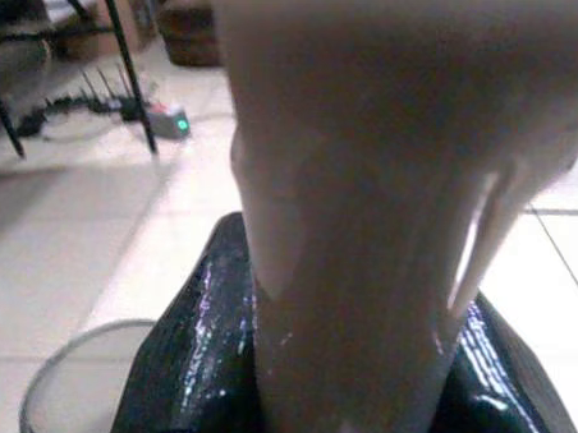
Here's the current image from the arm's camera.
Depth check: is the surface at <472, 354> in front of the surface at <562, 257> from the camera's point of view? Yes.
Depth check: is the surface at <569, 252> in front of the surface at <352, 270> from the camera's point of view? No.
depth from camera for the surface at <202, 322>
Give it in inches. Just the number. 2.6
